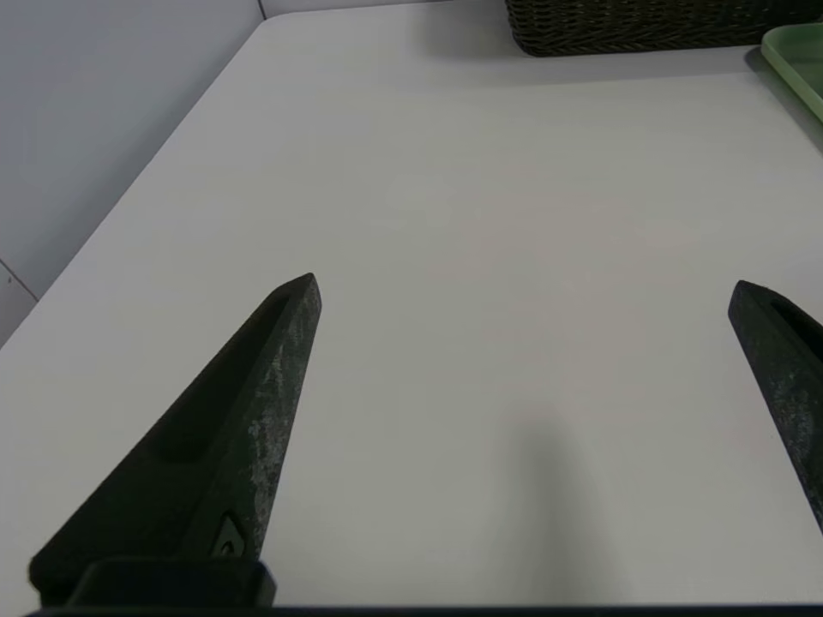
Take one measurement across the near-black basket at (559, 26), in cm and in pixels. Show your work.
Actual size ≈ 19.6 cm
Edges: (512, 27), (772, 27)
Size in the image = 772 − 512 = 260 px
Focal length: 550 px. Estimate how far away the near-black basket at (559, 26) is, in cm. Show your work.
Depth = focal length × actual size / size in the image = 550 × 19.6 / 260 = 41.5 cm
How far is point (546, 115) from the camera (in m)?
0.36
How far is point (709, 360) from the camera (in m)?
0.21
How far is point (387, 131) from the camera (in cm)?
36.3
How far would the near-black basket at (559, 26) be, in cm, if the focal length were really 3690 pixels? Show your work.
Depth = focal length × actual size / size in the image = 3690 × 19.6 / 260 = 278.2 cm
